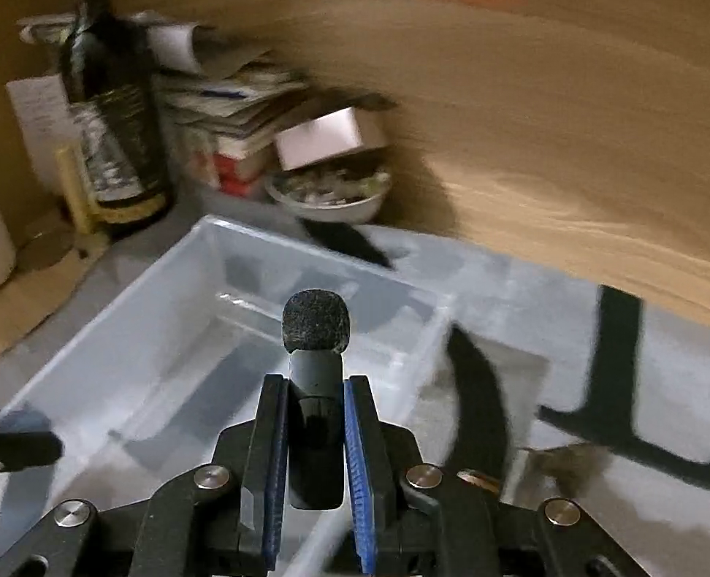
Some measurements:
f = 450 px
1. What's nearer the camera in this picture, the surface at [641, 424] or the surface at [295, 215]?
surface at [641, 424]
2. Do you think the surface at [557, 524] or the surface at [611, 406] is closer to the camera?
surface at [557, 524]
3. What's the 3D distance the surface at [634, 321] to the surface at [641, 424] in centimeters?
9.3
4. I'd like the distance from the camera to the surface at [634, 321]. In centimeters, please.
31.0
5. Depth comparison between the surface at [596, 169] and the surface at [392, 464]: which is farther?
surface at [596, 169]
